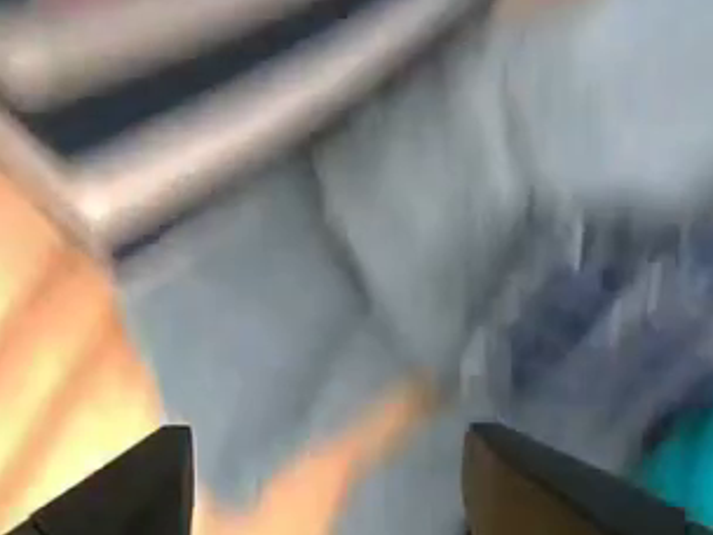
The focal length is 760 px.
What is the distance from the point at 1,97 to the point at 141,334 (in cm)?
25.0

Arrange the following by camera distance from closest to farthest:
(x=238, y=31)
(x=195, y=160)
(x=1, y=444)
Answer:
(x=238, y=31) < (x=195, y=160) < (x=1, y=444)

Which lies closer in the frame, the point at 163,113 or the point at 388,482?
the point at 163,113

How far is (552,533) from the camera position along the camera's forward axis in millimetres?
80

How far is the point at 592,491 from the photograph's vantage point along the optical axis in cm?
8.3

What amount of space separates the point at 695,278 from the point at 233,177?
0.235m

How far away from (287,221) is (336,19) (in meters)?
0.179

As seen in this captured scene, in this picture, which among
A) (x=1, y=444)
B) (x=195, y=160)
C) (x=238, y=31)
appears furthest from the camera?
(x=1, y=444)

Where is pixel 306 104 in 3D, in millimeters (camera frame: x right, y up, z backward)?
(-26, 79, -378)

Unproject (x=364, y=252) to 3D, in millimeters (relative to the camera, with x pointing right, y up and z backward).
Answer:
(3, 8, -433)

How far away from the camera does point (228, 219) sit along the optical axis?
46.8cm

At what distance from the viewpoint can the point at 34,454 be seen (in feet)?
1.398

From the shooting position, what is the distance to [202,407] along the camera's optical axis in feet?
1.446

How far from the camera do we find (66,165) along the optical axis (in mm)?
269

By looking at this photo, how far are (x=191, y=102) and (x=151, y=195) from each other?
7.0 cm

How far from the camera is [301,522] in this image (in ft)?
1.399

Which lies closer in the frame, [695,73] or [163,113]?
[163,113]

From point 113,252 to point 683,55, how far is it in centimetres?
31.3

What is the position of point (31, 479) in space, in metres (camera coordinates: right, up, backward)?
(-0.193, -0.126, -0.420)

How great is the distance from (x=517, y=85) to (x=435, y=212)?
3.06 inches

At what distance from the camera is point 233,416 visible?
43.7cm

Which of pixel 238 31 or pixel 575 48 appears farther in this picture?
pixel 575 48

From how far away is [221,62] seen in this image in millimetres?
270
